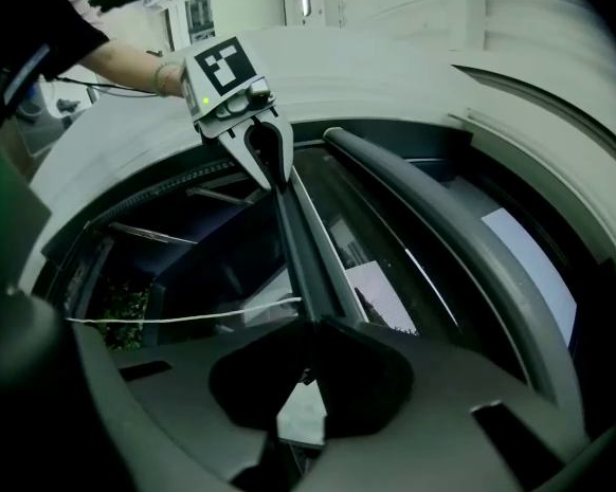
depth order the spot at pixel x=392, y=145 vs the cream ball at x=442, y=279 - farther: Not in view.
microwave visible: False.
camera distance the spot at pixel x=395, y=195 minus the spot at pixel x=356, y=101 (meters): -0.160
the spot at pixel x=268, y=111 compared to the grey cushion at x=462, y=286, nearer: Not found.
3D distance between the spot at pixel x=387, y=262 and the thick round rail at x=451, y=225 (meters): 0.075
